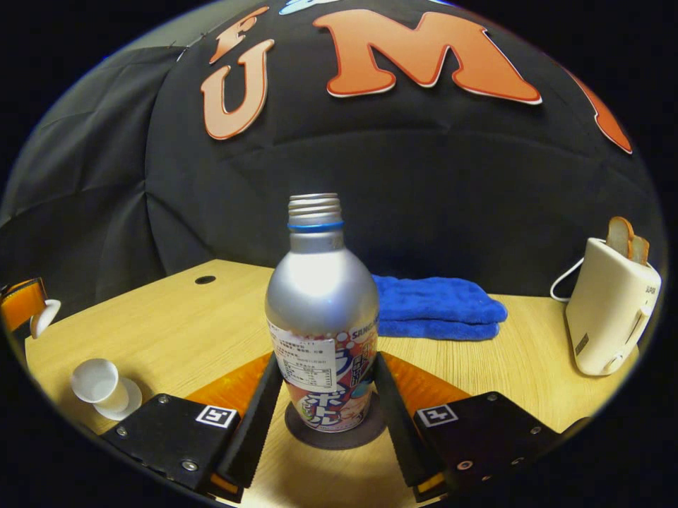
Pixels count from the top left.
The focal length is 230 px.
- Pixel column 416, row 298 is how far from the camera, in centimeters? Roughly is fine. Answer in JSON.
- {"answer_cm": 28}
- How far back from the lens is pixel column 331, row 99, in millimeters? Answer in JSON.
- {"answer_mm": 297}
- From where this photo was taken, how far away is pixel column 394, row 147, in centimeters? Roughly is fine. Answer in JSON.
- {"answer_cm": 30}
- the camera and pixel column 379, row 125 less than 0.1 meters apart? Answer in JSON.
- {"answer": false}
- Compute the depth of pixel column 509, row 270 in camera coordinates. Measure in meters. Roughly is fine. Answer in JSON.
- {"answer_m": 0.30}
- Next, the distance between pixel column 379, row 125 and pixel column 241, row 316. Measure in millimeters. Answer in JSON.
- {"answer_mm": 391}
